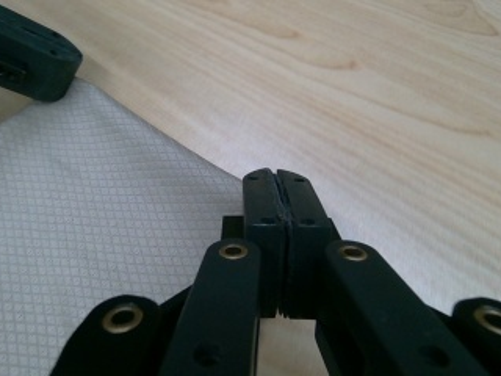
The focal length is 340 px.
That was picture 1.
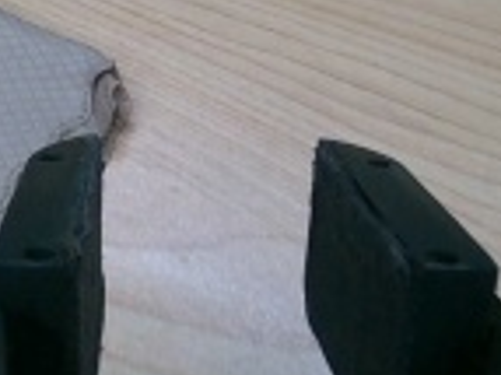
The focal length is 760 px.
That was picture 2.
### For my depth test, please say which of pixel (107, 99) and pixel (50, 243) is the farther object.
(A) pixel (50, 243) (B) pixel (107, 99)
B

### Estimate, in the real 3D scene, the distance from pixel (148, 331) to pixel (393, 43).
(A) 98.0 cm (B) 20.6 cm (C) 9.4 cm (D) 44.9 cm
C

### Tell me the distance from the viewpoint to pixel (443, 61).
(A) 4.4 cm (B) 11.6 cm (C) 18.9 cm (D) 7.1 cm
C

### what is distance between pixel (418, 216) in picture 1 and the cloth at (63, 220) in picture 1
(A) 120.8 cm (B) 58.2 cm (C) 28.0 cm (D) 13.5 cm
D

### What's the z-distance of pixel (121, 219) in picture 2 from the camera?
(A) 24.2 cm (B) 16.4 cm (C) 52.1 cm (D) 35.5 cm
B

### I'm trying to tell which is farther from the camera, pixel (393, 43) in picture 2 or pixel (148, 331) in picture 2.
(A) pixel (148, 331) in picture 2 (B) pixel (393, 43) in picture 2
B

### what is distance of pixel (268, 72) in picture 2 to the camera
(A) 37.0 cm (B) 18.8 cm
B

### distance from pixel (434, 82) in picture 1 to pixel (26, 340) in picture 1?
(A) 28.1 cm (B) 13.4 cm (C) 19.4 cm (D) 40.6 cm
C

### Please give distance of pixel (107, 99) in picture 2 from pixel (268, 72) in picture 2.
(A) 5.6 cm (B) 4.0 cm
B

